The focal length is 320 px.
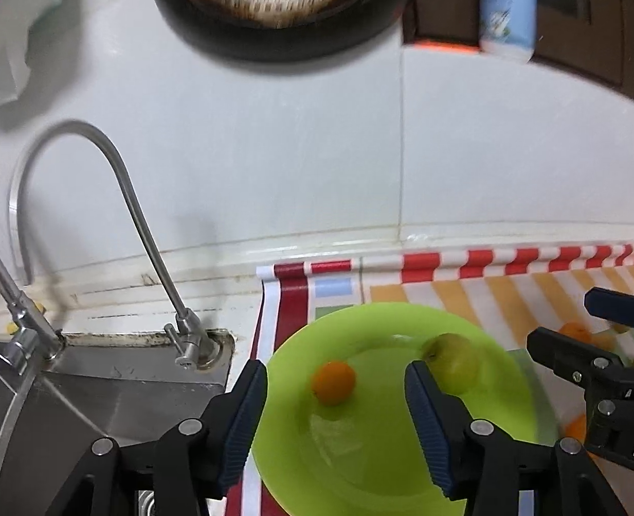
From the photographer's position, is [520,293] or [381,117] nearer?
[381,117]

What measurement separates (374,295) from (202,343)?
0.187m

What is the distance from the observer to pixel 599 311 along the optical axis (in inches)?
5.20

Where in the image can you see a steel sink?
[57,426]

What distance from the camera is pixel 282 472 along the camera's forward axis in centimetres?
17.3

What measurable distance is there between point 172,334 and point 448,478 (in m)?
0.246

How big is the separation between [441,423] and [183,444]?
7.0 cm

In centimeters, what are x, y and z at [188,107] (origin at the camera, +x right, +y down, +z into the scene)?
(-12.0, -14.2, 25.4)

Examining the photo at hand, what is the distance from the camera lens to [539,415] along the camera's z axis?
18.9cm

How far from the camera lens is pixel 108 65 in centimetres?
21.7

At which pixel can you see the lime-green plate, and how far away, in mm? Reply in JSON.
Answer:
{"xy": [391, 478], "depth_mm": 172}

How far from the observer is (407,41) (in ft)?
0.866

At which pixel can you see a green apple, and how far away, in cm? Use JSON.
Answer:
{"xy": [453, 363], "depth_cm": 20.2}

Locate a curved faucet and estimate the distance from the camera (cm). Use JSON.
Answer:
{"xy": [141, 224], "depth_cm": 21.6}

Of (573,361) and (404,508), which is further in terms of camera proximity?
(404,508)

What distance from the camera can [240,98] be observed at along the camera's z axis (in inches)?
9.95

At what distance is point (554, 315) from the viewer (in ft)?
0.895

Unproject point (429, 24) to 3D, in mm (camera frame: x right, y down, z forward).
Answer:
(114, -256, 258)

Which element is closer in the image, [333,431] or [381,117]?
[333,431]

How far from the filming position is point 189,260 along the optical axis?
0.350 meters

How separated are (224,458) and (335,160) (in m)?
0.268
